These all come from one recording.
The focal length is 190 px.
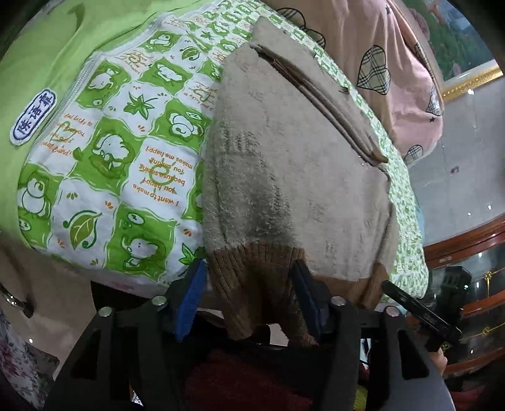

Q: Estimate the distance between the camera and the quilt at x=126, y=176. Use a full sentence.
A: The quilt at x=126, y=176 lies at roughly 99 mm from the camera.
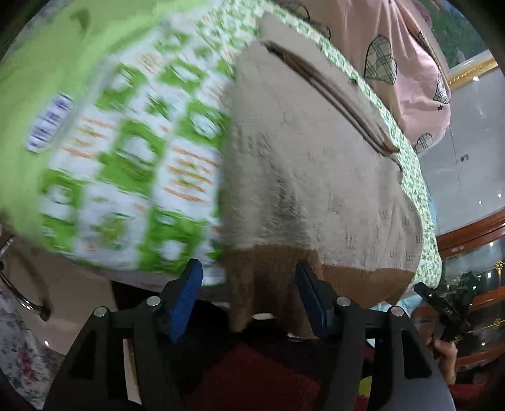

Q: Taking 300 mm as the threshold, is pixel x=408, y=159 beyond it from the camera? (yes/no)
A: yes
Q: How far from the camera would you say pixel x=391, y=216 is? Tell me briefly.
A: Pixel x=391, y=216 lies at roughly 285 mm from the camera.
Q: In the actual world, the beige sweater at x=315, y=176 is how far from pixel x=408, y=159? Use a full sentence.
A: The distance from the beige sweater at x=315, y=176 to pixel x=408, y=159 is 705 mm.
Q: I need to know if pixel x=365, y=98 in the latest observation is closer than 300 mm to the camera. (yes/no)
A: no
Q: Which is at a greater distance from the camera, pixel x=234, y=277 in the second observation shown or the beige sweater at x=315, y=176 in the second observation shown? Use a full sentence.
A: Depth comparison of pixel x=234, y=277 in the second observation shown and the beige sweater at x=315, y=176 in the second observation shown: the farther is the beige sweater at x=315, y=176 in the second observation shown.
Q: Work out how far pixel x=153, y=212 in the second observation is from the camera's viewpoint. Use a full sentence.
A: Relative to the camera, pixel x=153, y=212 in the second observation sits at a depth of 107 mm.
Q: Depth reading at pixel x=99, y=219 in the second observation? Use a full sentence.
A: The distance from the camera to pixel x=99, y=219 in the second observation is 89 mm.
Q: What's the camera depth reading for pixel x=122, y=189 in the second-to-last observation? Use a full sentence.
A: Pixel x=122, y=189 in the second-to-last observation lies at roughly 97 mm from the camera.
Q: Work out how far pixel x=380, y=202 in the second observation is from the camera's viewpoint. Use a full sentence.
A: The depth at pixel x=380, y=202 in the second observation is 278 mm.
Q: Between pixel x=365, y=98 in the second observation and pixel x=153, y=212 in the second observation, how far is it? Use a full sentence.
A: The segment joining pixel x=153, y=212 in the second observation and pixel x=365, y=98 in the second observation has a length of 614 mm.
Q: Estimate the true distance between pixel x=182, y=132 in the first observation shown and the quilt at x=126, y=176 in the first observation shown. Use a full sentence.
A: Between pixel x=182, y=132 in the first observation shown and the quilt at x=126, y=176 in the first observation shown, the distance is 54 mm.
